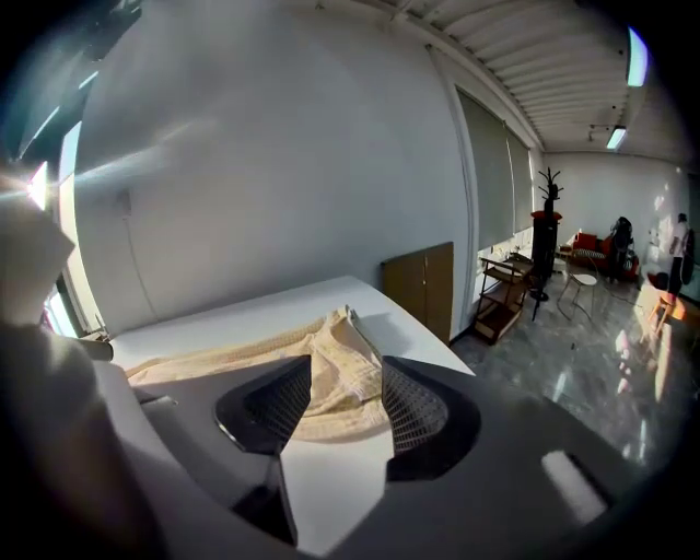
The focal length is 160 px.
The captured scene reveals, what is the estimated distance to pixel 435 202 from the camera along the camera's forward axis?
0.884 m

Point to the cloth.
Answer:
(242,356)

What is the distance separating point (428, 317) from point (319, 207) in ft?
3.109

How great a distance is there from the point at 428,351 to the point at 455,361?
3.9cm

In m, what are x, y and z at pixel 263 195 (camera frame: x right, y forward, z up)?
(-0.321, 0.544, 0.306)

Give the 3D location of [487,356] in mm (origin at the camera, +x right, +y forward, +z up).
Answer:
(1308, 1199, -750)

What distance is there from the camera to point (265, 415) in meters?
0.052

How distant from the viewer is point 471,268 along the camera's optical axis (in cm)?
117.9

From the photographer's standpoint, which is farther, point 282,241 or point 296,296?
point 282,241

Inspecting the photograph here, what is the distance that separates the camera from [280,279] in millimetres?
639

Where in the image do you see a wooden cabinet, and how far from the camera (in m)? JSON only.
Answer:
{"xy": [421, 290], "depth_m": 0.944}

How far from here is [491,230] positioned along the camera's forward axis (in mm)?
1575

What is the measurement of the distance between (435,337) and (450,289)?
105.2cm

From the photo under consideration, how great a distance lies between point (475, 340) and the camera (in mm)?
1376

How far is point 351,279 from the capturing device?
542 mm

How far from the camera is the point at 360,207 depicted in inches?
27.68

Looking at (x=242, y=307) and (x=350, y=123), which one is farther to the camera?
(x=350, y=123)

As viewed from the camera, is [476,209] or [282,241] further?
[476,209]

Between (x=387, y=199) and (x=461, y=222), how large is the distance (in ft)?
2.221
